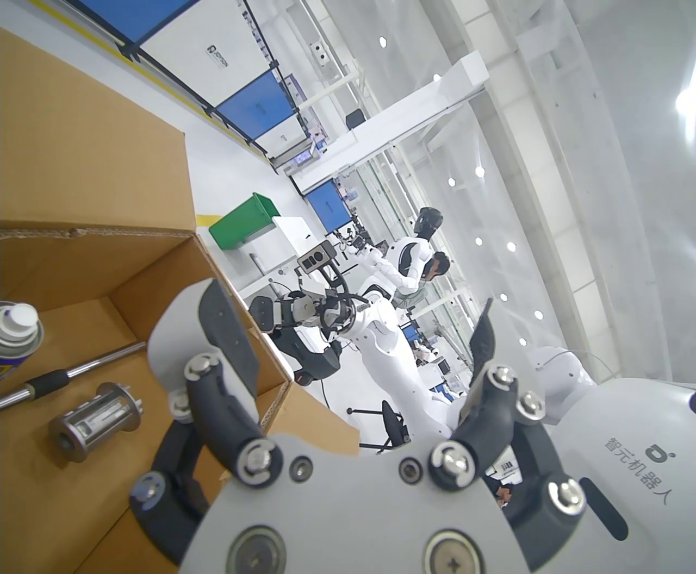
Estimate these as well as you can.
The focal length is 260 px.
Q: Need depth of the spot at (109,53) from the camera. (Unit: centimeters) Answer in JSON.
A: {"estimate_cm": 168.2}
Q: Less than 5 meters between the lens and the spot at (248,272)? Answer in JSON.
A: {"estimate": true}
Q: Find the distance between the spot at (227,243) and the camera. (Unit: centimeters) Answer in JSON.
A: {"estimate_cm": 198.0}
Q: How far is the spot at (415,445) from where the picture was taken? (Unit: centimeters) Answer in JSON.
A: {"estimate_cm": 6.1}
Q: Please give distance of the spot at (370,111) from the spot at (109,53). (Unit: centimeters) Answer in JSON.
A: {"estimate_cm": 456.6}
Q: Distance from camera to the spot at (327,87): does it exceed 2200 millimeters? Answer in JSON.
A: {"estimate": true}
